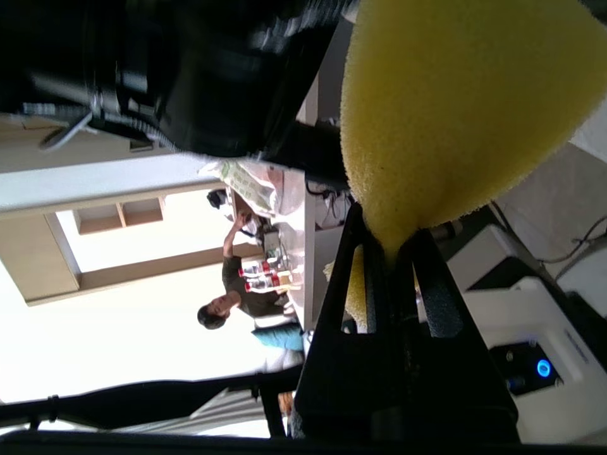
<question>Work out how far point [27, 272] is from the camera's viewpoint. Measure in m. No need to be exact.</question>
<answer>3.9</answer>
<question>Between point [386, 148] and point [141, 210], how far is it (m)? No need to be exact.</question>
<answer>4.6</answer>
<question>I'd like the distance from the camera to point [407, 169]. Measure in m. No need to be exact.</question>
<answer>0.1</answer>
<question>How far into the scene is point [141, 210], counting from the camera (m)? No need to be exact.</question>
<answer>4.4</answer>
<question>Which is the more distant of point [73, 332] and point [593, 368]?</question>
<answer>point [73, 332]</answer>
